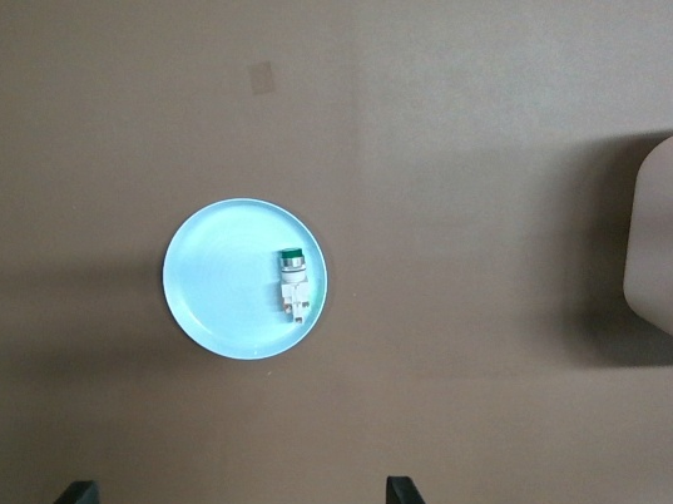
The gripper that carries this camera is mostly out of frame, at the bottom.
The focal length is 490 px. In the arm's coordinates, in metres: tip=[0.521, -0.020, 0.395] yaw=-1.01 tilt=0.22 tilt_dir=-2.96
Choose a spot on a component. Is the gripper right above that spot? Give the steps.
Component: pixel (295, 288)
Where the gripper would land: (294, 264)
Gap right in the image ≈ 0.001 m
Gap up in the image ≈ -0.025 m
Image right, in the arm's axes = (cos(yaw), sin(yaw)) = (cos(-1.01), sin(-1.01)) = (0.532, -0.847)
Image up, in the arm's axes = (-sin(yaw), cos(yaw)) = (0.847, 0.532)
Move = gap right × image right + gap up × image up = 0.001 × (0.532, -0.847) + (-0.025) × (0.847, 0.532) = (-0.021, -0.014) m
New position = tip + move = (0.521, -0.020) + (-0.021, -0.014) = (0.500, -0.034) m
Distance to move = √((-0.021)² + (-0.014)²) = 0.025 m
Lined up (within 0.02 m)? 0.025 ≥ 0.02, so no
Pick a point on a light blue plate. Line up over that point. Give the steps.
Light blue plate: pixel (223, 263)
Where the gripper would land: (294, 264)
Gap right in the image ≈ -0.082 m
Gap up in the image ≈ -0.004 m
Image right, in the arm's axes = (cos(yaw), sin(yaw)) = (cos(-1.01), sin(-1.01)) = (0.532, -0.847)
Image up, in the arm's axes = (-sin(yaw), cos(yaw)) = (0.847, 0.532)
Move = gap right × image right + gap up × image up = -0.082 × (0.532, -0.847) + (-0.004) × (0.847, 0.532) = (-0.047, 0.067) m
New position = tip + move = (0.521, -0.020) + (-0.047, 0.067) = (0.474, 0.047) m
Distance to move = √((-0.047)² + 0.067²) = 0.082 m
Lined up to begin with (within 0.02 m)? 0.082 ≥ 0.02, so no
